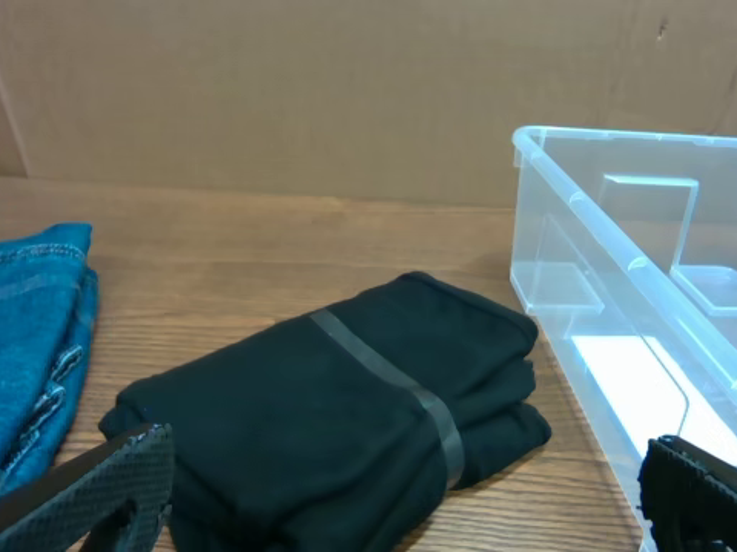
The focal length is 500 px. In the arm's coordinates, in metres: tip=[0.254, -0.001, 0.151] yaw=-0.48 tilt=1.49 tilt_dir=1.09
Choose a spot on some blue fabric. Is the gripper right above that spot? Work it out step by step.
Blue fabric: at (8, 290)
Spot straight below the gripper: below the picture
Gap right in the picture ≈ -0.257 m
Gap up in the picture ≈ 0.209 m
Picture right, in the arm's axes = (cos(yaw), sin(yaw)) = (cos(-0.48), sin(-0.48)) = (0.887, -0.462)
Picture up, in the arm's axes = (-sin(yaw), cos(yaw)) = (0.462, 0.887)
Move = gap right × picture right + gap up × picture up = -0.257 × (0.887, -0.462) + 0.209 × (0.462, 0.887) = (-0.131, 0.304) m
Target = tip + move = (0.254, -0.001) + (-0.131, 0.304) = (0.123, 0.303) m
Distance to move = √((-0.131)² + 0.304²) = 0.331 m
Lined up (within 0.02 m)? 0.331 ≥ 0.02, so no
